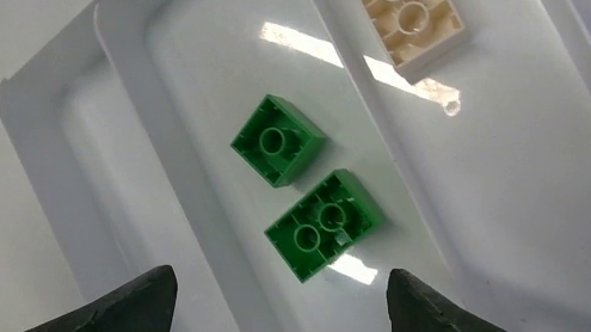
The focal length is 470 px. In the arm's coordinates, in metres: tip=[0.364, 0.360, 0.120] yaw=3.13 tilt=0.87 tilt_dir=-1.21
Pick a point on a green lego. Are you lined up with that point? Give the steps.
Green lego: at (338, 211)
Where the gripper would land if it went straight down: (349, 249)
Error right in the image ≈ -0.006 m
Error up in the image ≈ 0.017 m
Image right, in the arm's axes = (cos(yaw), sin(yaw)) = (cos(3.13), sin(3.13)) = (-1.000, 0.012)
Image up, in the arm's axes = (-sin(yaw), cos(yaw)) = (-0.012, -1.000)
Move = error right × image right + error up × image up = -0.006 × (-1.000, 0.012) + 0.017 × (-0.012, -1.000) = (0.006, -0.017) m
Goal = tip + move = (0.364, 0.360) + (0.006, -0.017) = (0.370, 0.343) m
Distance to move = √(0.006² + (-0.017)²) = 0.018 m
Lined up (within 0.02 m)? 0.018 < 0.02, so yes
